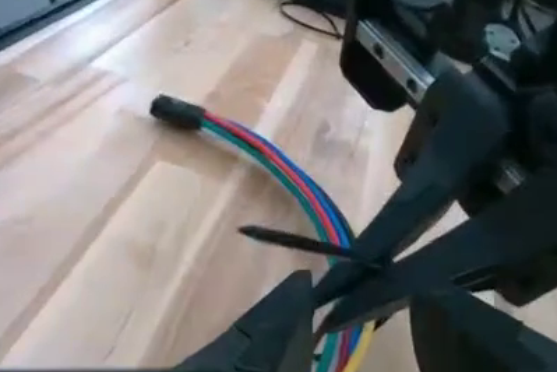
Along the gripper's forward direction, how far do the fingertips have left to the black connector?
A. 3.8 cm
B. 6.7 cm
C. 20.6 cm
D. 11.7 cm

C

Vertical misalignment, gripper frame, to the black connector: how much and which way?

Up: 1.0 cm.

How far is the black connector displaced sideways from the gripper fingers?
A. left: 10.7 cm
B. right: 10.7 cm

A

